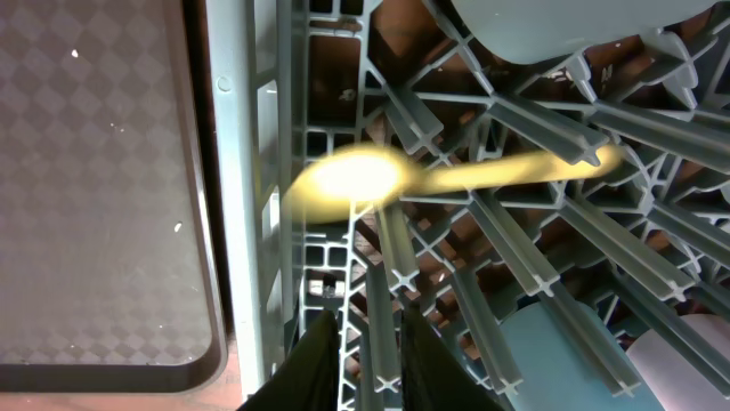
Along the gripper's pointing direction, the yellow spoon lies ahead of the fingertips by 86 millimeters.
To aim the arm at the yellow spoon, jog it 3 millimeters right and 14 millimeters up.
